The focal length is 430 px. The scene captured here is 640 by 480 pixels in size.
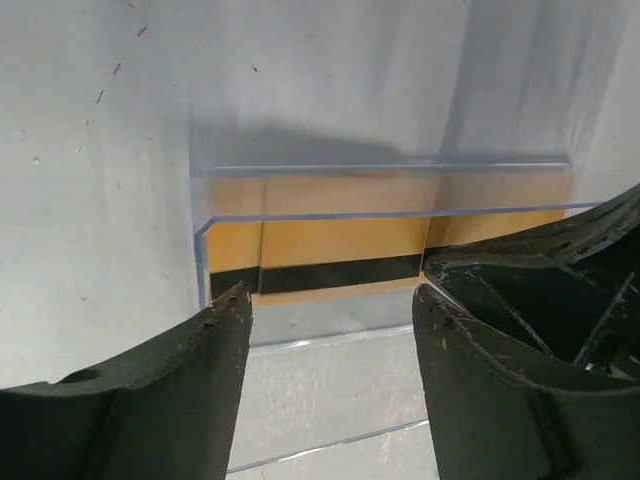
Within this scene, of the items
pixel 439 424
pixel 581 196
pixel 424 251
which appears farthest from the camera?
pixel 581 196

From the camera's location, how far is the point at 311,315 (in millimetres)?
208

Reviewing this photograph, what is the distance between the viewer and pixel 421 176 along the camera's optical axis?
198 mm

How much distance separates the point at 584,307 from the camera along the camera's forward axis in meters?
0.135

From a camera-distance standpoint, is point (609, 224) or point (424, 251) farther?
point (424, 251)

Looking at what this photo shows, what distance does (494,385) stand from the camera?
72mm

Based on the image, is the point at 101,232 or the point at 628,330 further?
the point at 101,232

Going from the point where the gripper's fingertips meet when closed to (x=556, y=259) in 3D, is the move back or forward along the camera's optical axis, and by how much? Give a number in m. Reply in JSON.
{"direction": "back", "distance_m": 0.018}

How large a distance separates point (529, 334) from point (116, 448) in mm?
144

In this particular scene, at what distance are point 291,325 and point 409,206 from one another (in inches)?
3.14

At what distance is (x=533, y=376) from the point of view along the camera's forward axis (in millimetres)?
72

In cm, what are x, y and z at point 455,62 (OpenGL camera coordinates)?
(5.8, 7.6, -18.2)

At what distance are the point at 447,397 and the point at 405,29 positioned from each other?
139 millimetres

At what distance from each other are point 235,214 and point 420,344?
89 mm

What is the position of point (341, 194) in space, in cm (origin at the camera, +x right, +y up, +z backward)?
(1.0, 2.0, -18.8)

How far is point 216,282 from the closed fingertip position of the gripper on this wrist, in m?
0.058

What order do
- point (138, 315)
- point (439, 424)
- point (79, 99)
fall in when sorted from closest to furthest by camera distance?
point (439, 424) < point (79, 99) < point (138, 315)

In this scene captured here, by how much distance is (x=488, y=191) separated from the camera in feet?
0.697

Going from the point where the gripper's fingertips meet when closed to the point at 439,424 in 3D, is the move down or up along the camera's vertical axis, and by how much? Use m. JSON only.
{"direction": "down", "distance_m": 0.028}

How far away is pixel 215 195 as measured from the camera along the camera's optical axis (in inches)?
6.78

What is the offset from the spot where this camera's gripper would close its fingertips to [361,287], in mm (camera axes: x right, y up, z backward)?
(16, -4, -59)

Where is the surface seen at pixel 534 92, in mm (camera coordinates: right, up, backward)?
(102, 70, -199)

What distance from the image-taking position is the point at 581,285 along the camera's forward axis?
131 millimetres

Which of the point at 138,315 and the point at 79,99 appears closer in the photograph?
the point at 79,99

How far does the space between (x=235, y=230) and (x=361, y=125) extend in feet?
0.224

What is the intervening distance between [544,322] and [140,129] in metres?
0.161

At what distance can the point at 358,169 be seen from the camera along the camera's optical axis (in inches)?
7.35
